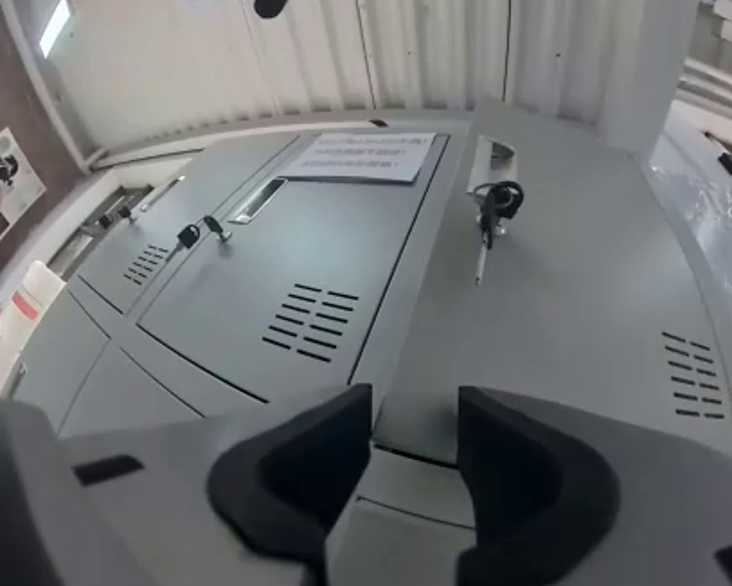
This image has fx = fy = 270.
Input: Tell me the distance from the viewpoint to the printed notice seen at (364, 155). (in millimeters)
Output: 374 mm or so.
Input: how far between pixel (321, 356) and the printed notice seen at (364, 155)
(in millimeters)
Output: Roughly 303 mm.
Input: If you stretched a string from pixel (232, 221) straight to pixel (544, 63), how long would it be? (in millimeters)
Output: About 1424 mm.
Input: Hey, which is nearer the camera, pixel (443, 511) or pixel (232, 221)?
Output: Should be pixel (443, 511).
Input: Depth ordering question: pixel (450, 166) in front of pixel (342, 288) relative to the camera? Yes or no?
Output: No.
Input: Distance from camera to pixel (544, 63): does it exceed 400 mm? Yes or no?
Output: Yes.
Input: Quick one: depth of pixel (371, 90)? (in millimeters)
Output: About 1294 mm from the camera.
